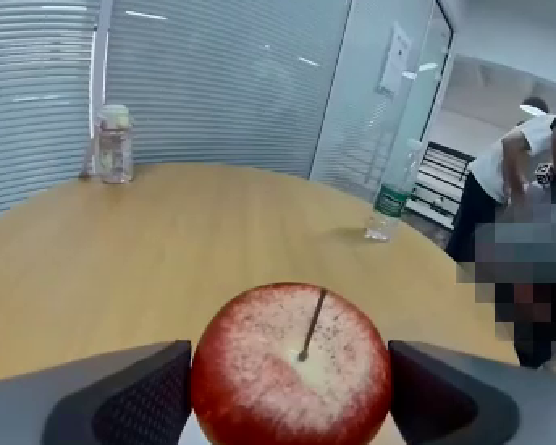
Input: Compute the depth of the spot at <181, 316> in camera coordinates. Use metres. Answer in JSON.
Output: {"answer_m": 0.254}
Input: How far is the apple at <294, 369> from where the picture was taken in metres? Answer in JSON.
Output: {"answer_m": 0.059}
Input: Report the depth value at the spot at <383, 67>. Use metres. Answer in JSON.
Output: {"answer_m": 1.429}
